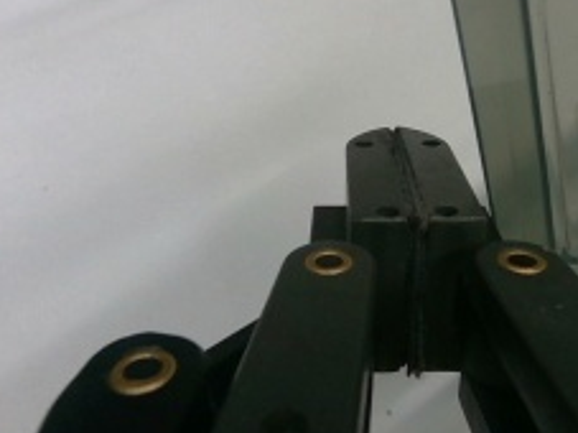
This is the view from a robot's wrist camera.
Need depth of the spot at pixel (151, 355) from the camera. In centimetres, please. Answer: Roughly 6.5 centimetres from the viewpoint.
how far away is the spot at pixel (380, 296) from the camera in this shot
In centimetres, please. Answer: Its depth is about 8.4 centimetres.
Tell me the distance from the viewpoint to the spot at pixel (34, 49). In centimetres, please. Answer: 15.6 centimetres or so.
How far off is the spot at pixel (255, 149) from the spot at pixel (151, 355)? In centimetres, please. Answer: Close to 8.7 centimetres.
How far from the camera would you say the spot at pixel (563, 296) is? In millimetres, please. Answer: Roughly 65 millimetres from the viewpoint.
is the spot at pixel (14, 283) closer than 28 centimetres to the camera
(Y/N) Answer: Y
